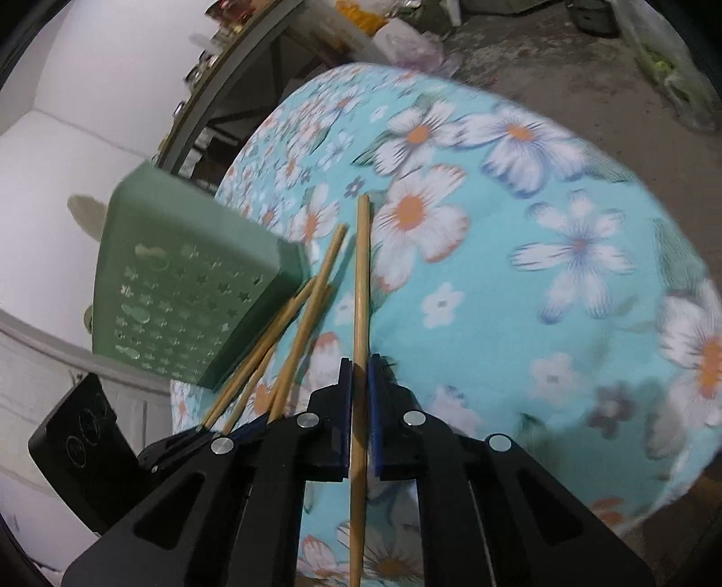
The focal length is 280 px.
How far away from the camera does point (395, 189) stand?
147 mm

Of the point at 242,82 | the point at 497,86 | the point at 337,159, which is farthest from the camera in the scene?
the point at 242,82

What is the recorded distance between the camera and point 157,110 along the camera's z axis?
1.314 metres

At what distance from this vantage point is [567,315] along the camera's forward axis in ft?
0.240

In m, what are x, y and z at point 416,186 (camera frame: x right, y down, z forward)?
(0.031, -0.059, 0.136)

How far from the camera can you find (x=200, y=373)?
0.743ft

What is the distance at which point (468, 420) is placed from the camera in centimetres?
8.6

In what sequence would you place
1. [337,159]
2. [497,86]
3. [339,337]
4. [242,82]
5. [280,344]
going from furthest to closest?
[242,82], [497,86], [337,159], [280,344], [339,337]

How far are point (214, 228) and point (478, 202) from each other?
0.143 meters

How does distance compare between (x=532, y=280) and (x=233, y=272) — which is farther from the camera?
(x=233, y=272)

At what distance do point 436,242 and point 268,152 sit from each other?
14.94 inches

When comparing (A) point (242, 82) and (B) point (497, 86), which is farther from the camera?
(A) point (242, 82)

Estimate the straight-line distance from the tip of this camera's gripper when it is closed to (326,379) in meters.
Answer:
0.022

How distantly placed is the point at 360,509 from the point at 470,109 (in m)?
0.216

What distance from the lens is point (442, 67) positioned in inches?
36.61

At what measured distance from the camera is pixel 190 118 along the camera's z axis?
577mm

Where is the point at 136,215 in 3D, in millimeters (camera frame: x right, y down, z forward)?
(-121, -45, 111)

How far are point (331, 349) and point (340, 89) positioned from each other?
312 millimetres

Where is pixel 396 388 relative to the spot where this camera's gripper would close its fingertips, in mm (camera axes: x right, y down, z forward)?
(13, -4, -32)

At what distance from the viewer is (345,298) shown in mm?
149

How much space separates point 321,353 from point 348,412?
6.5 centimetres

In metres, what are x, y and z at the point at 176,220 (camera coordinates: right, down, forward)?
(-0.101, -0.043, 0.127)

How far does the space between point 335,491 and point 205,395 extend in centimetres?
21.7

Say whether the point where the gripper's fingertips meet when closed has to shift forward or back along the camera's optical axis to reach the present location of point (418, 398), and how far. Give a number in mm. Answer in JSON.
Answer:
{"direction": "back", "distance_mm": 28}

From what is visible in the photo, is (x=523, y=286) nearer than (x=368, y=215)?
Yes

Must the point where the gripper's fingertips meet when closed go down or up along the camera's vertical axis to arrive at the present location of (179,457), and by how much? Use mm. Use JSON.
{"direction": "down", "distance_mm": 70}

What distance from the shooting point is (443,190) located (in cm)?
12.3
